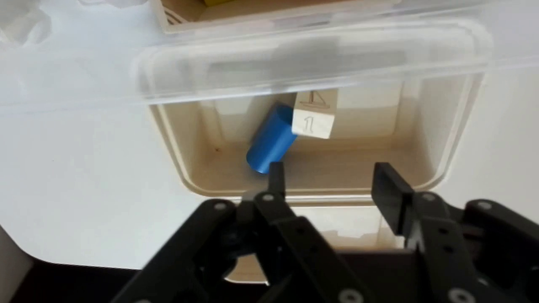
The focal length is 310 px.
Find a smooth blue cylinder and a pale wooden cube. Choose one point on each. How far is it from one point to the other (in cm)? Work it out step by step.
Smooth blue cylinder: pixel (274, 139), depth ~ 28.5 cm
Pale wooden cube: pixel (315, 106), depth ~ 26.6 cm
Difference in the image plane ~ 4.4 cm
Depth difference = 28.5 - 26.6 = 1.9 cm
Straight-line distance = sqrt(difference in the image plane**2 + depth difference**2) = sqrt(4.4**2 + 1.9**2) = 4.8 cm
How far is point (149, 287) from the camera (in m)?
0.079
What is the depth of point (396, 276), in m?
0.086
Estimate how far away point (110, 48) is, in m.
0.259
